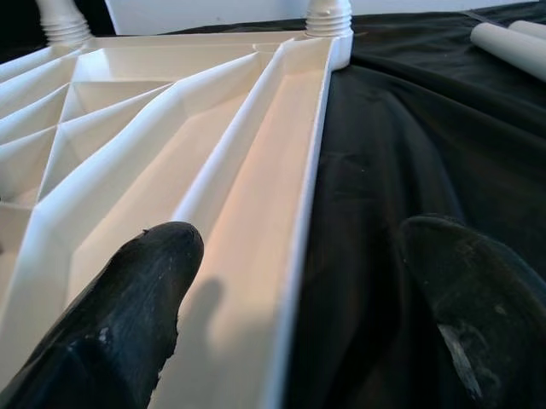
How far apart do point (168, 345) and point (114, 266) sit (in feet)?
0.08

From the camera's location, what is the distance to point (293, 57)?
0.33 metres

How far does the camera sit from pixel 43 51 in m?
0.40

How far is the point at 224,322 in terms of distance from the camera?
0.12 metres

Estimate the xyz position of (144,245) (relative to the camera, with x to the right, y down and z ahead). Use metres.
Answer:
(-0.029, 0.010, 0.077)

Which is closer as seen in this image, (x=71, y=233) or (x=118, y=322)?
(x=118, y=322)

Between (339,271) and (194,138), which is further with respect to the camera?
(194,138)

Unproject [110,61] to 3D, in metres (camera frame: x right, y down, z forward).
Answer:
(-0.183, -0.155, 0.383)

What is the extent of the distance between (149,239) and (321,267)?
9.9 cm

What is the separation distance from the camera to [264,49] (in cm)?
34.0

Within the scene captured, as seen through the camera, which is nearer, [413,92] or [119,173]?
[119,173]

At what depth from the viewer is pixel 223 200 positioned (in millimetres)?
182

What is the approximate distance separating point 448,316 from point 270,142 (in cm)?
17.1

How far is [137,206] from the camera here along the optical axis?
0.20 m

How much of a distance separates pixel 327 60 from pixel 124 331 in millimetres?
318

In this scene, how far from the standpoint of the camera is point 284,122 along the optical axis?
0.26 metres

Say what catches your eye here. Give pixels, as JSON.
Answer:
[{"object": "black cloth", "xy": [384, 153]}]

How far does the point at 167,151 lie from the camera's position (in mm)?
235
